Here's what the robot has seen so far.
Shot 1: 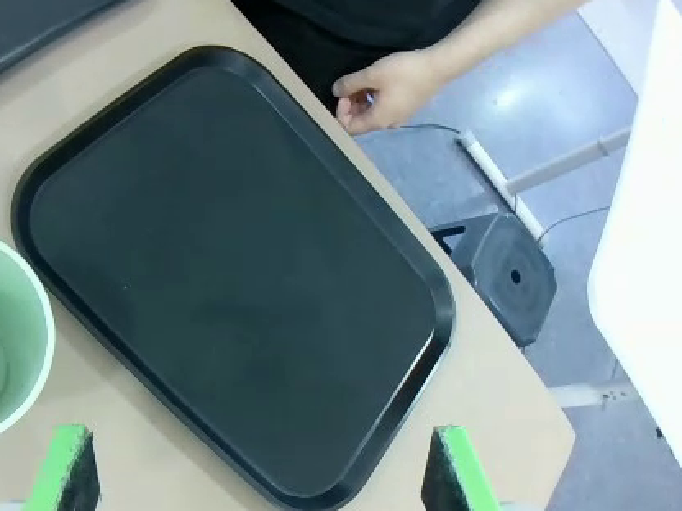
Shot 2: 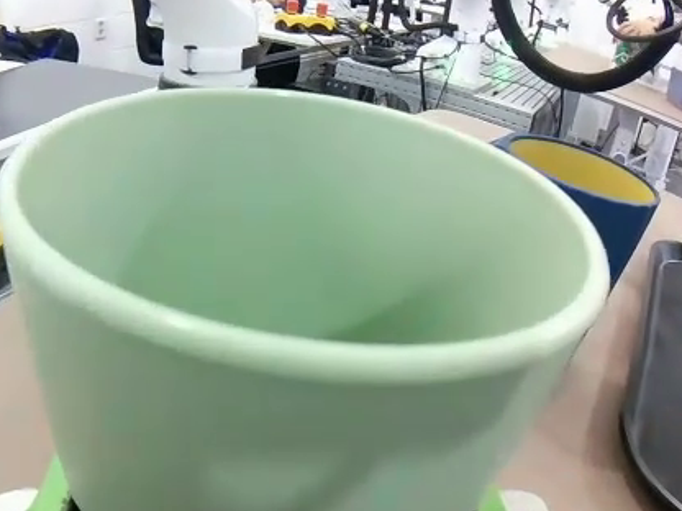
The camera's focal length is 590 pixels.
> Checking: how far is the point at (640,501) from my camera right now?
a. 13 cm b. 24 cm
b. 24 cm
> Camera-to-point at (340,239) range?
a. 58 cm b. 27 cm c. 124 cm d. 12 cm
d. 12 cm
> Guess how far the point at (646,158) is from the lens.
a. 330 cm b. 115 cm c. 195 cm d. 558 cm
a. 330 cm
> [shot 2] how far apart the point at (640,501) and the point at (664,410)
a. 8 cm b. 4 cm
a. 8 cm
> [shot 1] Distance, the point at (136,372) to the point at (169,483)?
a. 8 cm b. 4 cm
a. 8 cm
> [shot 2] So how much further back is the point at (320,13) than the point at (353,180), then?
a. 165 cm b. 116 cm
a. 165 cm
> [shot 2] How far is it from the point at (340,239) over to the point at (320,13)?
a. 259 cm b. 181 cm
b. 181 cm
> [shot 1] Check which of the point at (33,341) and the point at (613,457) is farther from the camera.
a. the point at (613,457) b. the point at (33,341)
a. the point at (613,457)
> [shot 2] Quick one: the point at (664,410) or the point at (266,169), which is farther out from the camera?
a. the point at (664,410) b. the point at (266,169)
a. the point at (664,410)
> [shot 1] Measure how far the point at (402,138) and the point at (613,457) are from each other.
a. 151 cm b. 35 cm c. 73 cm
a. 151 cm
